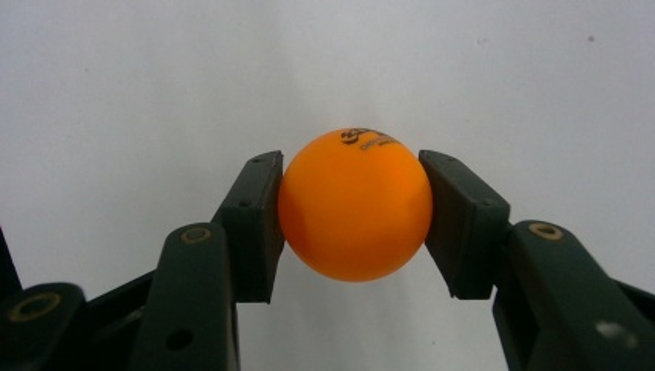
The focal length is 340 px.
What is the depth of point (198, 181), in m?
0.161
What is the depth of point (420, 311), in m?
0.159
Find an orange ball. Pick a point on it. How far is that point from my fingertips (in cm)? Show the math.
Where the fingertips would meet: at (353, 204), depth ≈ 11.2 cm
Orange ball: at (356, 195), depth ≈ 8.5 cm
Forward = object depth − fingertip depth = 8.5 − 11.2 = -2.7 cm
Right of the fingertips ≈ -0.1 cm
Down from the fingertips ≈ -0.4 cm
Distance = √(forward² + right² + down²) = √((-2.7)² + (-0.1)² + (-0.4)²) = 2.7 cm
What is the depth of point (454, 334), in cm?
15.8
